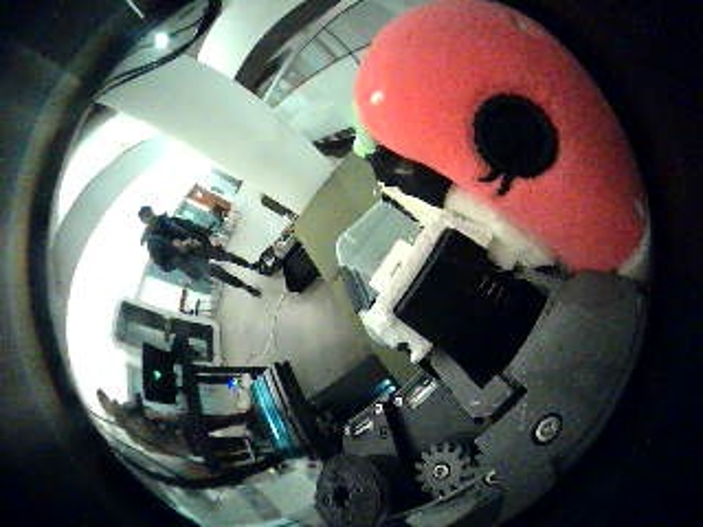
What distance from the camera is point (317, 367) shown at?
1110 millimetres

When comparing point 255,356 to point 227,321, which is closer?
point 255,356

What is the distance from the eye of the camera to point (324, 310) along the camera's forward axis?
1.26 meters

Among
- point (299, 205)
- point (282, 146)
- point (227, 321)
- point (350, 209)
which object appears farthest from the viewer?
point (227, 321)

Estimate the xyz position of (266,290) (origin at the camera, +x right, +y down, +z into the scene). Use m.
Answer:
(-1.006, 0.393, 1.891)

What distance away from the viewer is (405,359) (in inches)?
16.49

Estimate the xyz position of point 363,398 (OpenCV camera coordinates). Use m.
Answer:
(0.060, 0.554, 0.529)

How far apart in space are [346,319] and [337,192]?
0.84 m

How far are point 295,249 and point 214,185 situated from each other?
675.9 centimetres

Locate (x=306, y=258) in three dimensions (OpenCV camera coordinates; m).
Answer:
(-0.387, -0.011, 1.490)

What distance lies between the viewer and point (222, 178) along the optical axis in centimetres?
531.1

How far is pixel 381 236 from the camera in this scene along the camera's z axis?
0.49 meters

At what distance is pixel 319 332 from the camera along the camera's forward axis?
3.980 ft

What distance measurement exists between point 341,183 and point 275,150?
1.764ft

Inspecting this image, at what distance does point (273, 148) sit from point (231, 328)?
278.1 cm

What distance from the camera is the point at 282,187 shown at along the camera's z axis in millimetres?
1120

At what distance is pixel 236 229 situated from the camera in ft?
14.52

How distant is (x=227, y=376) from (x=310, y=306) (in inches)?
46.61

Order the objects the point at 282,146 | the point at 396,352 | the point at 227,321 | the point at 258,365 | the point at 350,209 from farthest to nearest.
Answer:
the point at 227,321 → the point at 258,365 → the point at 282,146 → the point at 350,209 → the point at 396,352

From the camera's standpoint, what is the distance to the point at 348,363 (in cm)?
99.3

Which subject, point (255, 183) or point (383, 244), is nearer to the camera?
point (383, 244)

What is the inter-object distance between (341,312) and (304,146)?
125.1 cm

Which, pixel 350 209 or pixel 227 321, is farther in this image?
pixel 227 321
